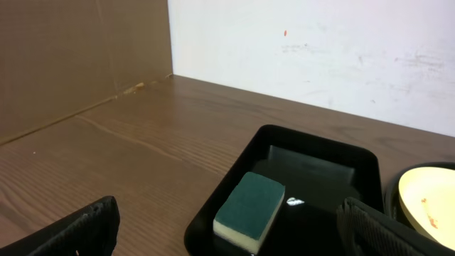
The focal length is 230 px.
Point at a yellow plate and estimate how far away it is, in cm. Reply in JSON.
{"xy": [427, 182], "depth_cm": 34.3}
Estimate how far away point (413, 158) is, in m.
0.420
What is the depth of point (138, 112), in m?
0.533
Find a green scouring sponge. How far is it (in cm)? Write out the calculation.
Position in the image: (247, 212)
Edges: (227, 199), (272, 221)
Size in the image = √((272 - 227)² + (221 - 199)²) = 50 px
Physical size ≈ 5.8 cm
Distance from the camera = focal length · physical size / size in the image = 230 · 5.8 / 50 = 26.7 cm
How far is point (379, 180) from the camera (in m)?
0.308
